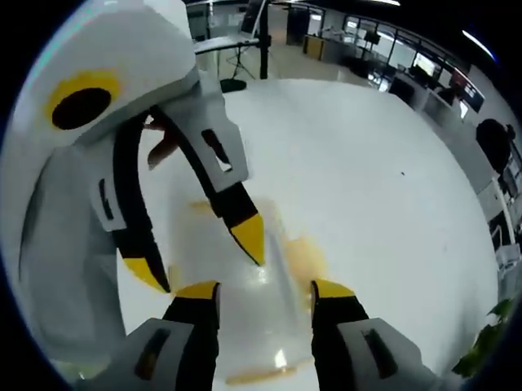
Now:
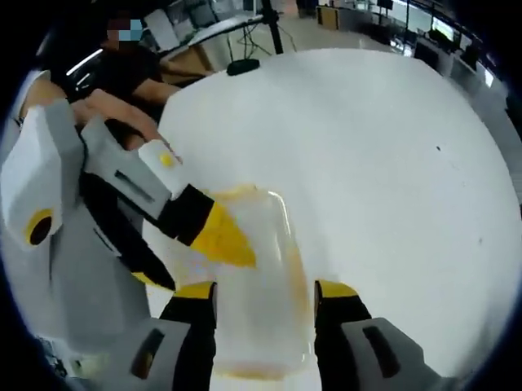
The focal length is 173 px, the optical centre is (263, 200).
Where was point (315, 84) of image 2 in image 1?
[295, 111]
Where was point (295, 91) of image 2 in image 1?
[277, 116]
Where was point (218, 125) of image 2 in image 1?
hidden
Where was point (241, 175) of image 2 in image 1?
hidden
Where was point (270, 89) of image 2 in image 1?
[254, 110]
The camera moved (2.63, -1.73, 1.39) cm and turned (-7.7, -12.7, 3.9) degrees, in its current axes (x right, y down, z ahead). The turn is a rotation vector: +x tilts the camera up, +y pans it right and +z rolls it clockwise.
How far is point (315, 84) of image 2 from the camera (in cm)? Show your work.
Match in image 1: (295, 111)
Lens distortion: too large to triangulate
Depth by eye: about 31.6 cm
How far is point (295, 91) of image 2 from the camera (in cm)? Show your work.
Match in image 1: (277, 116)
Lens distortion: too large to triangulate
Depth by eye: about 31.4 cm
